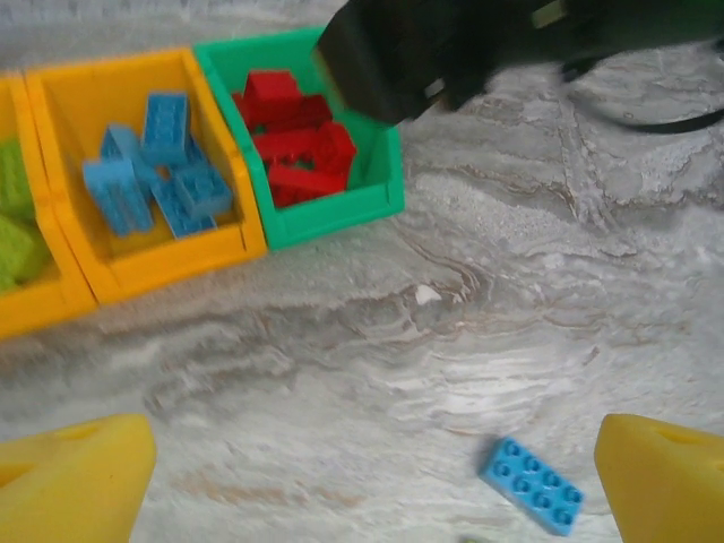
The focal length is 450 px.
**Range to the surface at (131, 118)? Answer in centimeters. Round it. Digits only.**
38

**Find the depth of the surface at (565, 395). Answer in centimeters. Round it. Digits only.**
35

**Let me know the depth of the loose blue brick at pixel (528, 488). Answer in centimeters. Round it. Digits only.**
29

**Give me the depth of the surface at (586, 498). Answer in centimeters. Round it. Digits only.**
32

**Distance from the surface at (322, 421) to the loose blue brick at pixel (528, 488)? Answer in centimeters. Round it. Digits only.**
15

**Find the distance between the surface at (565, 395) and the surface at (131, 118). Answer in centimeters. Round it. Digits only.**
43

